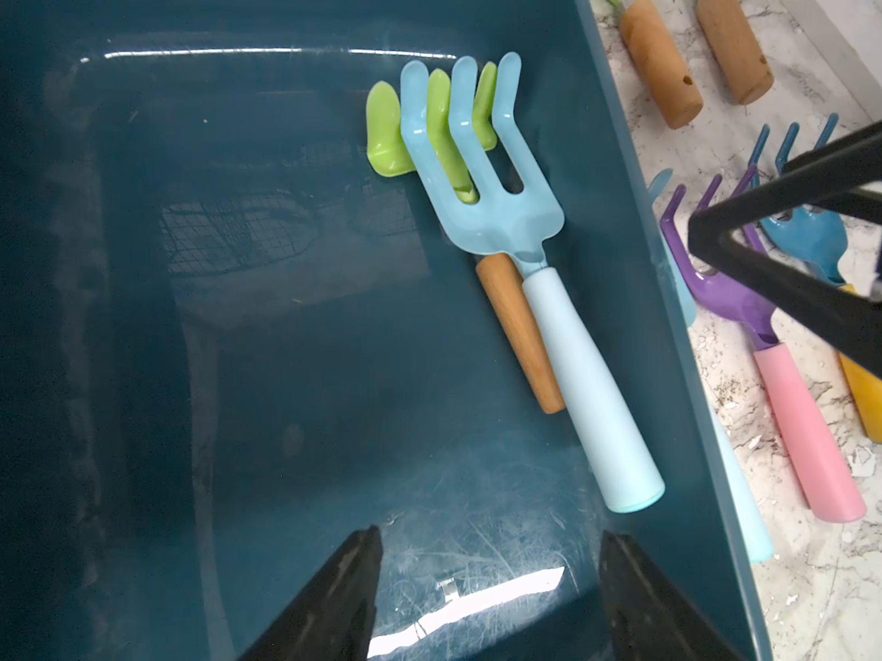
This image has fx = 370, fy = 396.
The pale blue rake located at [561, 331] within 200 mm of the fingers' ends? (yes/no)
yes

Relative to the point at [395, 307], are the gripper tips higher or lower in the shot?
lower

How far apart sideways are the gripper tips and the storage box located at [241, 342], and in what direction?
left: 111 mm

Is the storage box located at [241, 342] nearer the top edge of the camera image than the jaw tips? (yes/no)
yes

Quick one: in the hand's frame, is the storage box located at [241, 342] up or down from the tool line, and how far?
up: 10 mm

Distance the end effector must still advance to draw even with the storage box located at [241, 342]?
86 mm

